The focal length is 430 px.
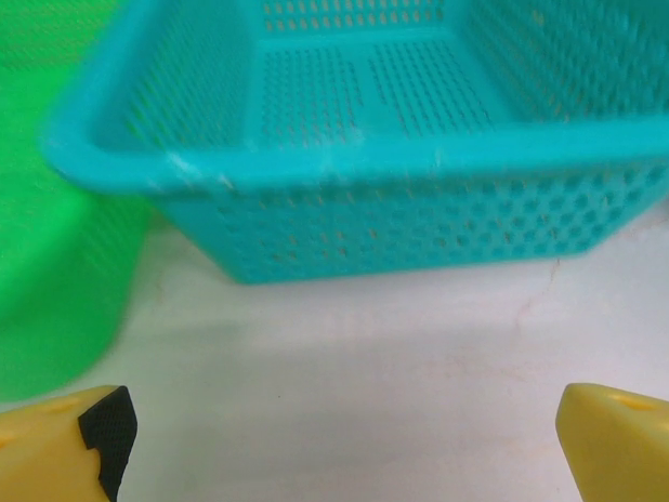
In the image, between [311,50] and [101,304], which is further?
[311,50]

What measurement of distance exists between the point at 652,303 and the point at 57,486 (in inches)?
9.33

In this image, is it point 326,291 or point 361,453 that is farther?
point 326,291

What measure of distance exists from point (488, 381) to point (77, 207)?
0.549 feet

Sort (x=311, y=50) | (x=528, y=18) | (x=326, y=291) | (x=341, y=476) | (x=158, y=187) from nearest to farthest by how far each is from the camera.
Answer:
1. (x=158, y=187)
2. (x=341, y=476)
3. (x=326, y=291)
4. (x=528, y=18)
5. (x=311, y=50)

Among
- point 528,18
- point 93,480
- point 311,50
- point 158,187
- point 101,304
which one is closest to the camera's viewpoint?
point 93,480

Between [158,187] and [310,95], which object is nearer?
[158,187]

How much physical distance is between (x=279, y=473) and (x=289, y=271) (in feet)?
0.28

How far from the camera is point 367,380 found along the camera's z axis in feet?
0.61

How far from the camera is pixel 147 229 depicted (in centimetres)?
24.8

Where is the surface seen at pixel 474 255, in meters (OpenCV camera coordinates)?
(0.068, 0.002, 0.205)

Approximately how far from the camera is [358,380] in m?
0.18

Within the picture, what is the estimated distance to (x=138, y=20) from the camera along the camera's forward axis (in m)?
0.19

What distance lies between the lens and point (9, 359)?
15.0 centimetres

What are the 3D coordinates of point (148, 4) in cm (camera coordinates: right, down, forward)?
(-8.8, -11.7, 19.9)

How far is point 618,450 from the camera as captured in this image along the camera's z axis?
7.5cm

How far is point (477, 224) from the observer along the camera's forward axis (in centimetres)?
17.4

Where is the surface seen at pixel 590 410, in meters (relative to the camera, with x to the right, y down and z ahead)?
(0.050, 0.031, 0.082)

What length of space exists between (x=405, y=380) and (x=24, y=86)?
16.01 inches

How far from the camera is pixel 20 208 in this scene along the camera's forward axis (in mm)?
266

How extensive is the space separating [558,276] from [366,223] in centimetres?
11.5

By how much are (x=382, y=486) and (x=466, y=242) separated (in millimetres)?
105

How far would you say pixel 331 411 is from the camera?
177 mm
